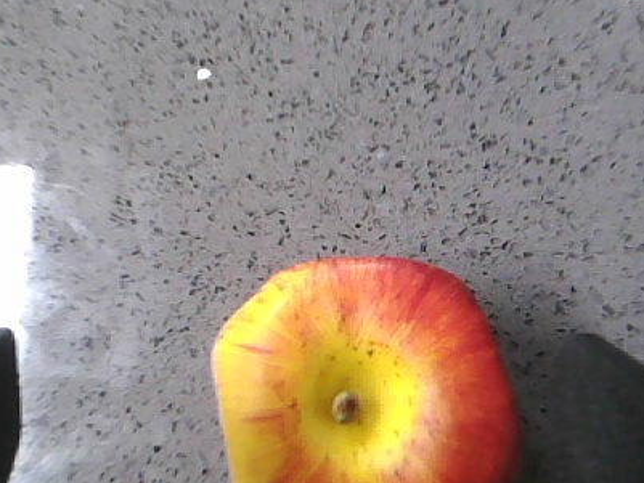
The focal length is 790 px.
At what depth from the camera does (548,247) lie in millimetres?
230

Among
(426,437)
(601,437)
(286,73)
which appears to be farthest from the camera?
(286,73)

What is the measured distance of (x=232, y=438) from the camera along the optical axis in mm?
165

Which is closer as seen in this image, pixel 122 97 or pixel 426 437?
pixel 426 437

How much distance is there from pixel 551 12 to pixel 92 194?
0.153 m

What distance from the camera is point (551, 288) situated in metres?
0.228

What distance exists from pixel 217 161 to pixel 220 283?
0.038 meters

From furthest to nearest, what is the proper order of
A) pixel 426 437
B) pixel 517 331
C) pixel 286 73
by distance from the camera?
1. pixel 286 73
2. pixel 517 331
3. pixel 426 437

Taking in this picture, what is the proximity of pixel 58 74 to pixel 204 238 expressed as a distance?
7.6cm

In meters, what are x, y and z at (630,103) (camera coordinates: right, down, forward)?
(0.091, -0.041, 0.237)

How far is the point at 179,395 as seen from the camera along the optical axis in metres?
0.229

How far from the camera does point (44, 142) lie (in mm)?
250

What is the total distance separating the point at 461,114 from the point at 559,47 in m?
0.037

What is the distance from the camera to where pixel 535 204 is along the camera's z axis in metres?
0.232

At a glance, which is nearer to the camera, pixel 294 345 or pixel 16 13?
pixel 294 345

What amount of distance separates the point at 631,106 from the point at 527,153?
0.110 feet

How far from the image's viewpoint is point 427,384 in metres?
0.162

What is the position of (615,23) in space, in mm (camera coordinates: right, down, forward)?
(89, -67, 242)

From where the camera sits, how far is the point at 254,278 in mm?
235

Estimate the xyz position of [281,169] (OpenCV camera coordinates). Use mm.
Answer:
(-12, -22, 241)

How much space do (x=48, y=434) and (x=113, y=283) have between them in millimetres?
46

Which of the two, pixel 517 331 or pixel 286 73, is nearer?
pixel 517 331

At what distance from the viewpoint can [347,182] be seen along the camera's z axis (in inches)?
9.37
